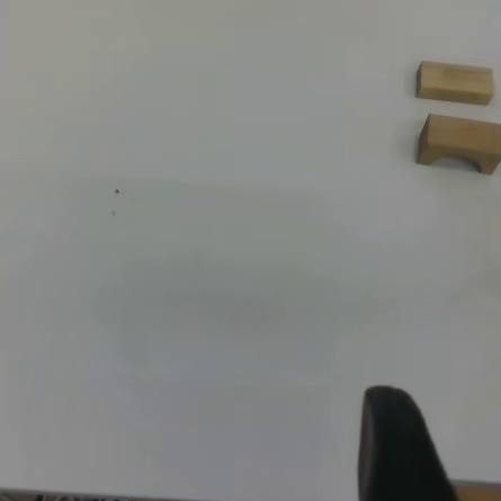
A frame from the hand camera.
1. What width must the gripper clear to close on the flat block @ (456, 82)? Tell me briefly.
A grasp on the flat block @ (456, 82) requires a jaw opening of about 33 millimetres.
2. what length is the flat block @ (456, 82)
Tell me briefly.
In the real world, the longest dimension of the flat block @ (456, 82) is about 64 millimetres.
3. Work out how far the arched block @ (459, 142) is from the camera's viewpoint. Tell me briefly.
Seen from the camera, the arched block @ (459, 142) lies at a depth of 547 millimetres.
